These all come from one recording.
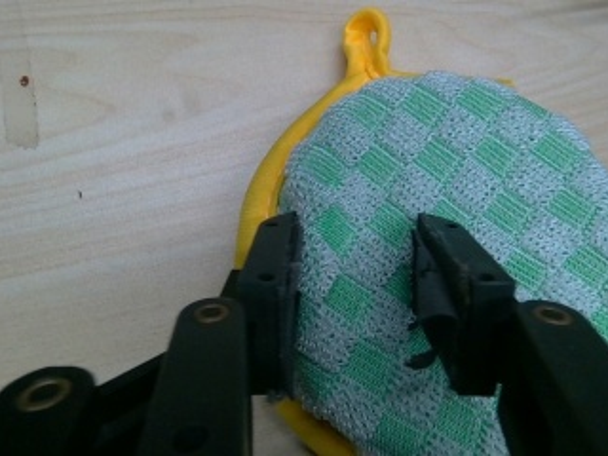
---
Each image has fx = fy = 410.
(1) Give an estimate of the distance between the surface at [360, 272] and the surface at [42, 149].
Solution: Roughly 4 in.
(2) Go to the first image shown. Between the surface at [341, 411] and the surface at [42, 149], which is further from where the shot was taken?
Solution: The surface at [42, 149].
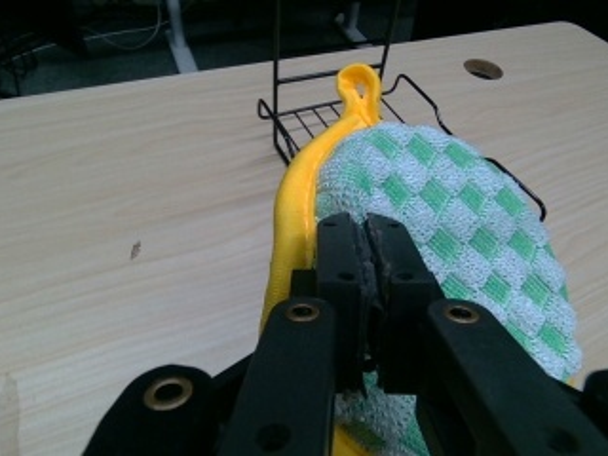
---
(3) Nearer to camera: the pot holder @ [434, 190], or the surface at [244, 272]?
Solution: The pot holder @ [434, 190].
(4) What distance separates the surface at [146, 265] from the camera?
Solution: Roughly 12 in.
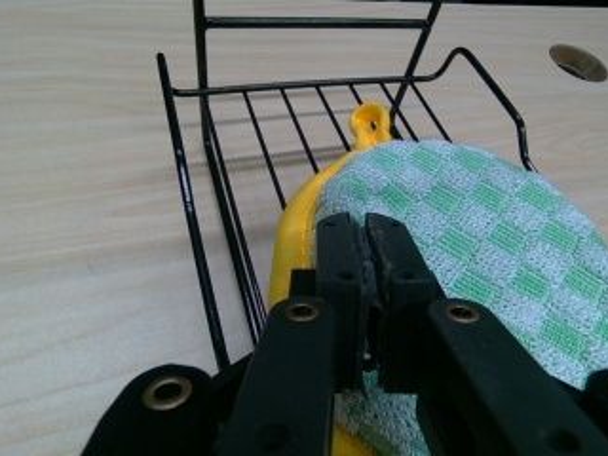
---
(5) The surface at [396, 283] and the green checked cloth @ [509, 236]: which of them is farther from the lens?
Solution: The green checked cloth @ [509, 236].
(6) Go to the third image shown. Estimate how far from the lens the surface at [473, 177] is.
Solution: Roughly 6 in.
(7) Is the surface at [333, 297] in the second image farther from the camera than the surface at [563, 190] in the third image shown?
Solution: No.
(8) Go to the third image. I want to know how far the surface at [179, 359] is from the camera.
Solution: Roughly 6 in.
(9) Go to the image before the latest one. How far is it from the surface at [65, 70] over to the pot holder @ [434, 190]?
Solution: Roughly 69 in.
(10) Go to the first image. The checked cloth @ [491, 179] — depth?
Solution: Roughly 4 in.
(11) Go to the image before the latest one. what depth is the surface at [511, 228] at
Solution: Roughly 6 in.
